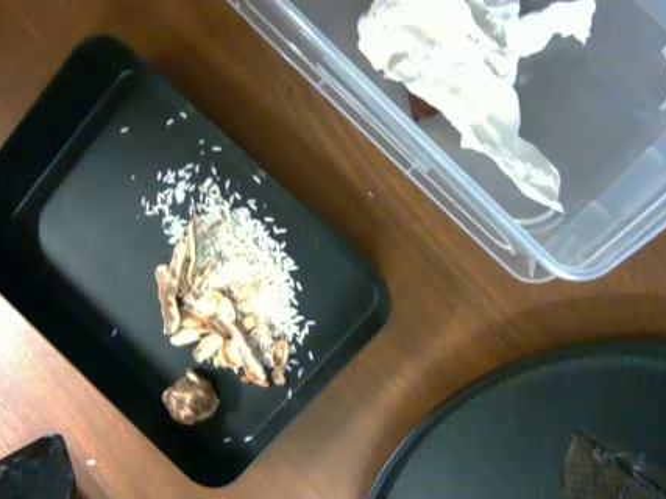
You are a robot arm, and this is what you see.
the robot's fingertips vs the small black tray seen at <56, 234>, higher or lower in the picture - Lower.
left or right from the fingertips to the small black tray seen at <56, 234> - Left.
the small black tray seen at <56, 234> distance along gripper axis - 28.7 cm.
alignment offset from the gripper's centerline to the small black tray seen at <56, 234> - 20.2 cm left; 6.4 cm down.
